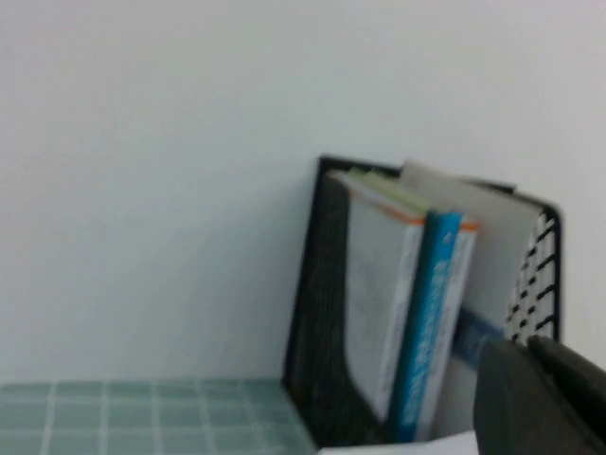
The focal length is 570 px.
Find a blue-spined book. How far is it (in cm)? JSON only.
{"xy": [421, 329], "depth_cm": 44.9}
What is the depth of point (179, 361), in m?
0.626
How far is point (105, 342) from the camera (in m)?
0.590
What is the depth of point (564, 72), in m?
0.655
